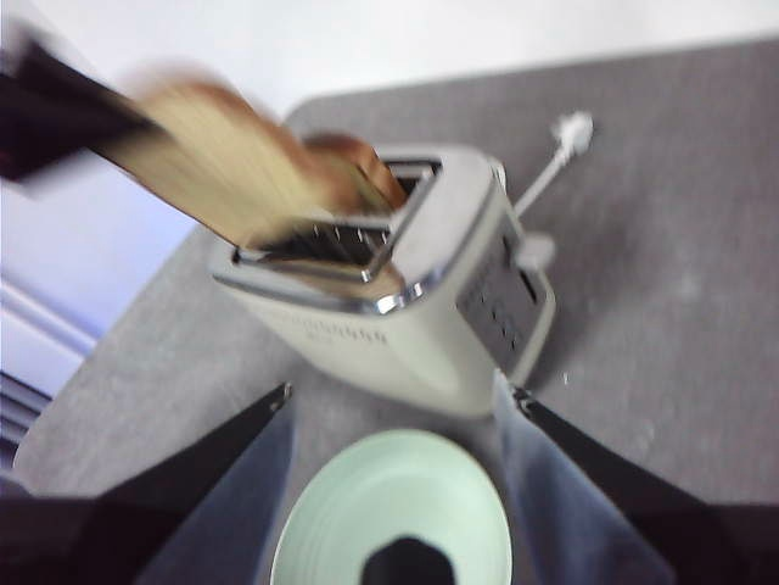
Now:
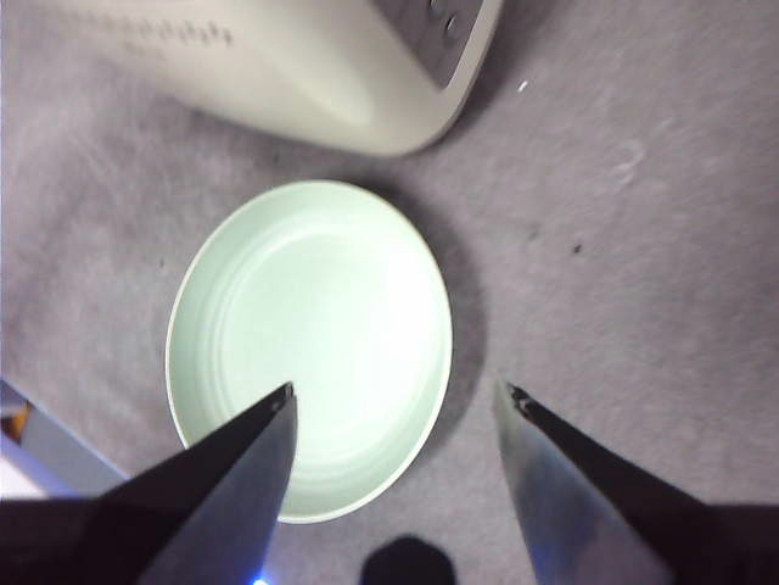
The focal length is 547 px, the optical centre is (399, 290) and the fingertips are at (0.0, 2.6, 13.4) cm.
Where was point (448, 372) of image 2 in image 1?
out of view
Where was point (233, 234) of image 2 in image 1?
[338, 469]
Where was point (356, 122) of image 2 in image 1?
[448, 393]
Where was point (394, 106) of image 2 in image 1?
[476, 385]
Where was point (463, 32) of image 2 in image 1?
[523, 343]
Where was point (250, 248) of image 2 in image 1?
[352, 480]
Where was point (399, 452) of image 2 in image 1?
out of view
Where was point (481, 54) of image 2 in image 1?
[535, 356]
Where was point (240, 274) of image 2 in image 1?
[340, 502]
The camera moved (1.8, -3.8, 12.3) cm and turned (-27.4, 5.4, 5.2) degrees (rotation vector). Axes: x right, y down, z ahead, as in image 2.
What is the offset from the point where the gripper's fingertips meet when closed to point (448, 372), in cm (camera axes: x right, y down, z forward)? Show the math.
In image 1: out of view, so can't triangulate
Estimated depth ≈ 28.0 cm
Right of the camera = (x - centre x) * depth / focal length = (448 - 399) * 28.0 / 547 = 2.5 cm
Down from the camera = (y - centre y) * depth / focal length = (372 - 290) * 28.0 / 547 = 4.2 cm
Offset = (right, down, depth) - fingertips = (2.5, 4.2, 28.0) - (0.0, 2.6, 13.4) = (2.5, 1.6, 14.6) cm
Between the fingers? no
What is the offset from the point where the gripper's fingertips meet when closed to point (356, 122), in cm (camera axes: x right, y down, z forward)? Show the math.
In image 1: (448, 393)
Lens distortion: small
With the camera's turn undone = (448, 393) rotated by (27.4, -5.4, -5.2) degrees = (393, 123)
Disparity in x = 393 - 356 = 37 px
Pixels from centre = 393 - 399 = -6 px
Depth = (focal length * move right - pixels from centre * move ahead) / disparity = (547 * 1.8 - (-6) * 12.3) / 37 = (984.6 - (-73.8)) / 37 = 1058.4 / 37 = 28.6 cm
Right of the camera = (x - centre x) * depth / focal length = (356 - 399) * 28.6 / 547 = -2.2 cm
Down from the camera = (y - centre y) * depth / focal length = (122 - 290) * 28.6 / 547 = -8.8 cm
Offset = (right, down, depth) - fingertips = (-2.2, -8.8, 28.6) - (0.0, 2.6, 13.4) = (-2.2, -11.4, 15.2) cm
Between the fingers? no
